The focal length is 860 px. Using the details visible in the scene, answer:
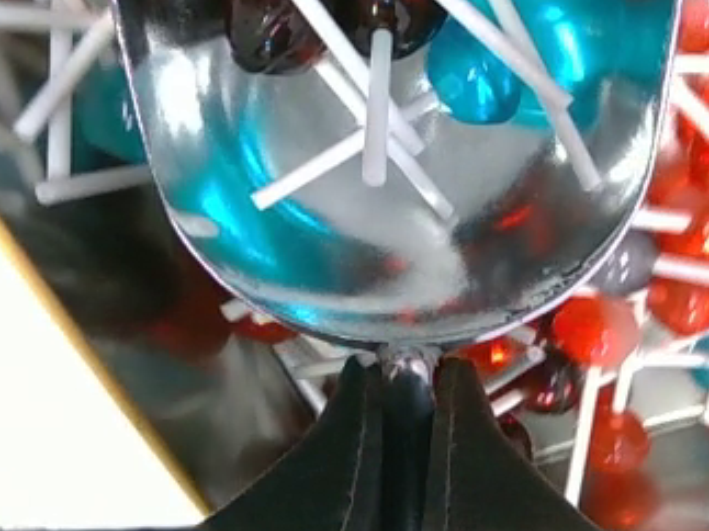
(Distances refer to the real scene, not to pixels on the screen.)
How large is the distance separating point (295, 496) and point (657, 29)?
68 millimetres

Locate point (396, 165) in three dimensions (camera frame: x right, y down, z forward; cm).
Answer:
(0.6, -1.3, 11.6)

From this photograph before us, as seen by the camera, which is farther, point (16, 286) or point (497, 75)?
point (16, 286)

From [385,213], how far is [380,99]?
16 millimetres

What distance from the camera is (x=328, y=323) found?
111 millimetres

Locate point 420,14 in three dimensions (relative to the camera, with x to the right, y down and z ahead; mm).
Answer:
(8, -31, 107)

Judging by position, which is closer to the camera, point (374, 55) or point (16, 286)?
point (374, 55)

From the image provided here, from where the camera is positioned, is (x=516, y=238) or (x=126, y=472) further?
(x=126, y=472)

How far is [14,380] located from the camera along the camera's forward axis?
17.5cm

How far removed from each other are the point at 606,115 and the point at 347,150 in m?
0.03

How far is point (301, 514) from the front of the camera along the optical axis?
8.4 centimetres

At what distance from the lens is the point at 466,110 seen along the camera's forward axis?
0.367ft

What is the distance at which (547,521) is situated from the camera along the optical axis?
79 mm

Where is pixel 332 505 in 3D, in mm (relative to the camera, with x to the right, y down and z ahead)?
(-2, 24, 86)

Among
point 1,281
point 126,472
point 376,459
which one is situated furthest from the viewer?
point 126,472

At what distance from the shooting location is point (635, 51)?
0.10 meters

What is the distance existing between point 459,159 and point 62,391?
0.332 ft

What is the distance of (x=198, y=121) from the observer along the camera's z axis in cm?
10.9

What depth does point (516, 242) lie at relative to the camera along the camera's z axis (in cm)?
11.2

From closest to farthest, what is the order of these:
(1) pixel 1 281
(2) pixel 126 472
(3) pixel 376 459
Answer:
(3) pixel 376 459 → (1) pixel 1 281 → (2) pixel 126 472

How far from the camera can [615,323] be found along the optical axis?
148 mm

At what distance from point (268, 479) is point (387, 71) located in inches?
2.01
